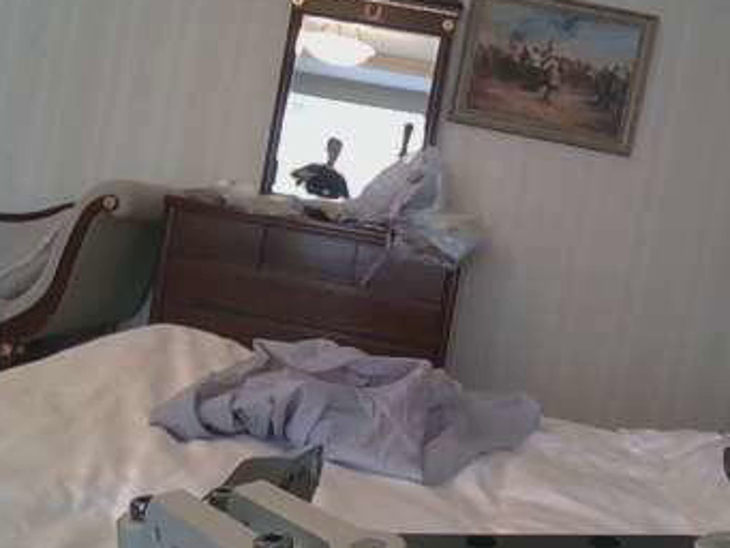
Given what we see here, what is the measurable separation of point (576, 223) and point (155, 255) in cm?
178.7

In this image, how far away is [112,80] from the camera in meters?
3.834

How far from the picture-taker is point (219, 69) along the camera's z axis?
3752mm

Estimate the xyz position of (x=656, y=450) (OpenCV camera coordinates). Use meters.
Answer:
(0.552, 0.337, 1.540)

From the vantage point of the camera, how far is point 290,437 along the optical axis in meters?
1.173

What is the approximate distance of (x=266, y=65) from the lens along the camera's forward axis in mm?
3717

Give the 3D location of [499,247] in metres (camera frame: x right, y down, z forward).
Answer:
(0.584, -0.116, 3.585)

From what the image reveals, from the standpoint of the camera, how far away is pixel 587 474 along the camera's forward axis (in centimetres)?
131.4

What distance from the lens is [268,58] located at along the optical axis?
12.186 feet

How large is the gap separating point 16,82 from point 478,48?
2.035 m

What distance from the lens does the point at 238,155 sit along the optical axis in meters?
3.756

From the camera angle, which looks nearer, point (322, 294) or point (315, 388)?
point (315, 388)

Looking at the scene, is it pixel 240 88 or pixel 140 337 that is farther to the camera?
pixel 240 88

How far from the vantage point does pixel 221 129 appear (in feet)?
12.348

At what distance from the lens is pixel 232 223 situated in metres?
3.273

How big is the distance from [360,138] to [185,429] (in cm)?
261.8

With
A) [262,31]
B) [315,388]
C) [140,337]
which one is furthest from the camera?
[262,31]

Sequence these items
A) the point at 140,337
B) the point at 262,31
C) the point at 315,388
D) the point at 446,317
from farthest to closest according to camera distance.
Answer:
the point at 262,31 > the point at 446,317 > the point at 140,337 > the point at 315,388

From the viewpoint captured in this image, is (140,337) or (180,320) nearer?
(140,337)

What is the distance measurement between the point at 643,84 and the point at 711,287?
3.011 ft

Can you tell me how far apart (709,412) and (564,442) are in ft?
7.436

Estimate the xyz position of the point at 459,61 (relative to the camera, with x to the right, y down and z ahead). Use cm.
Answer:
(40.6, -91.2, 356.9)

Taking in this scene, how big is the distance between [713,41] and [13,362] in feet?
9.889
